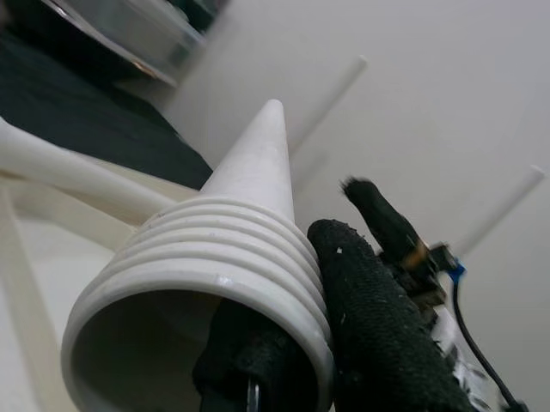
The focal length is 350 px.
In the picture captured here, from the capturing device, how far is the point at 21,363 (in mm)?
223

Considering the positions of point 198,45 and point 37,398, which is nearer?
point 37,398

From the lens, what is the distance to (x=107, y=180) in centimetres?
38.5

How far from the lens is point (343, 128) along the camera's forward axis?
849 millimetres

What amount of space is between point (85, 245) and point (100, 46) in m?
0.61

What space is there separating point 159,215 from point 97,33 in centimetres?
88.7

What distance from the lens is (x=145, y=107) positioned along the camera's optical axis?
37.52 inches

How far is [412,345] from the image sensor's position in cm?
6.3

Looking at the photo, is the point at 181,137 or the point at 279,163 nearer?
the point at 279,163

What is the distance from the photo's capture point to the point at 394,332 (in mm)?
63

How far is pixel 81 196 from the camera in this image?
0.37 m

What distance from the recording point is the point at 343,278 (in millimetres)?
69

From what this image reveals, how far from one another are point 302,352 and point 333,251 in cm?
2.3

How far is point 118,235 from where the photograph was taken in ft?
1.30

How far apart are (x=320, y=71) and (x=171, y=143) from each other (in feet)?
1.36

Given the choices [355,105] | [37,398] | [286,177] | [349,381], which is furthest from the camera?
[355,105]

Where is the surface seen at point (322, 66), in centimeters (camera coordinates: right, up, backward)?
(11.2, 34.9, -86.6)

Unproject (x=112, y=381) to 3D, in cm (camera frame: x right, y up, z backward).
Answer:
(-3.4, -3.6, -7.1)

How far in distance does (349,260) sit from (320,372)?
0.073 ft

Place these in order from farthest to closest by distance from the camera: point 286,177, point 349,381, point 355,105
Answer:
point 355,105 → point 286,177 → point 349,381

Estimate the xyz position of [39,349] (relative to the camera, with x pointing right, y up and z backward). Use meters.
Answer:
(-0.163, -0.098, -0.238)

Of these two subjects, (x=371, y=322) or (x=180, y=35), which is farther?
(x=180, y=35)

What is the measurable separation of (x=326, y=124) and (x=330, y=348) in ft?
2.75
